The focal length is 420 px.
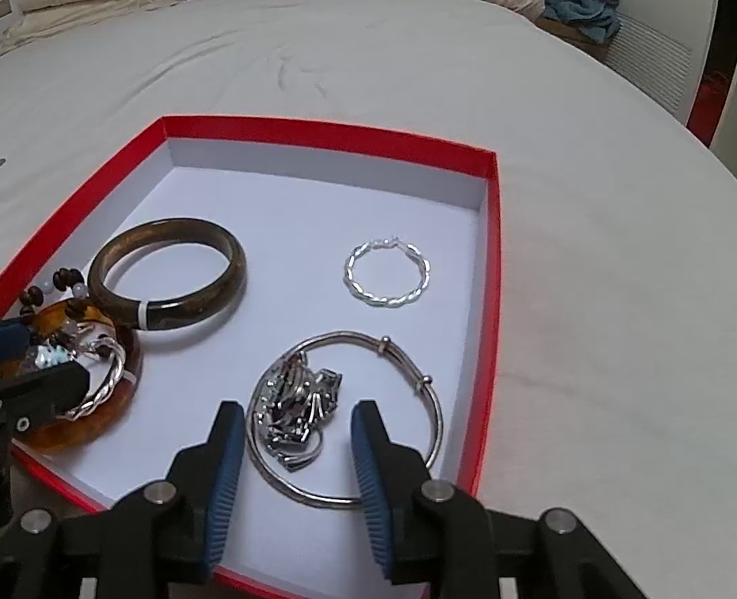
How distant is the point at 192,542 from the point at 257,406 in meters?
0.080

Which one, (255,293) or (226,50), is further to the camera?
(226,50)

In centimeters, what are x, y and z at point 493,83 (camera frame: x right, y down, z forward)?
(14.3, -22.9, 39.7)

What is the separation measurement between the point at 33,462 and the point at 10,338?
5.4 cm

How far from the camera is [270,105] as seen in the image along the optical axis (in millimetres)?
322

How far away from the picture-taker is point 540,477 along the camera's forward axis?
13.5cm

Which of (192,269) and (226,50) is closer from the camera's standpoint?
(192,269)

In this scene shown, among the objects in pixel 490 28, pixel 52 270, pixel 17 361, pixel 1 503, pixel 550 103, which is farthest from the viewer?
pixel 490 28

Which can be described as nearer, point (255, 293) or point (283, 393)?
point (283, 393)

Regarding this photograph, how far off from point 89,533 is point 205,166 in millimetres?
228

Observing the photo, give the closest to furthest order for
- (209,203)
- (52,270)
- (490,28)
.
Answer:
(52,270) < (209,203) < (490,28)

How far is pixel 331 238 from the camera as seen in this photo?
202mm

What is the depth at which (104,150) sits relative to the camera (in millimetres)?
275

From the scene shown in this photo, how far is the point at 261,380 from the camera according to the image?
0.492 feet

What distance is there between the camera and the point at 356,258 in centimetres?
19.3

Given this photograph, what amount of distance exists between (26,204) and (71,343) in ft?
0.574

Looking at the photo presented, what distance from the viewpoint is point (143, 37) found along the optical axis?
0.573 m

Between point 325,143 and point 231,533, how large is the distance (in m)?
0.189

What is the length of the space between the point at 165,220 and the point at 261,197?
0.056 meters

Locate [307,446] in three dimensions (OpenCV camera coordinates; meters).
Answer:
(-0.019, 0.050, 0.135)

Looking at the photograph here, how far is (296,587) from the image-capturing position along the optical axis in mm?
104

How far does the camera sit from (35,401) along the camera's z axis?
0.321 feet

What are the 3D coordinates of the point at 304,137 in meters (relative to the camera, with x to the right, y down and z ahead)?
(-0.033, -0.088, 0.214)
